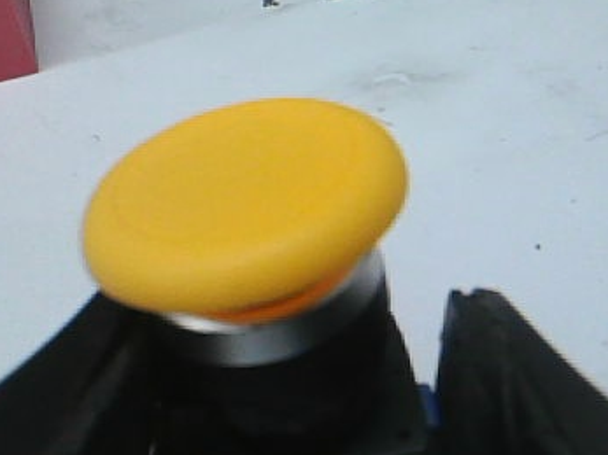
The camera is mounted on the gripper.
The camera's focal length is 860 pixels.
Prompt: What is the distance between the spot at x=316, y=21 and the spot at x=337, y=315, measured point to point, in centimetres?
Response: 20.9 cm

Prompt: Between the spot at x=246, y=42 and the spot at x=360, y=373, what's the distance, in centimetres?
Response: 20.0 cm

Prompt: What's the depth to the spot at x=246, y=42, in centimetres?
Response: 28.8 cm

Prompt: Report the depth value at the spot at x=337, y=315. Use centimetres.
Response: 10.2 cm

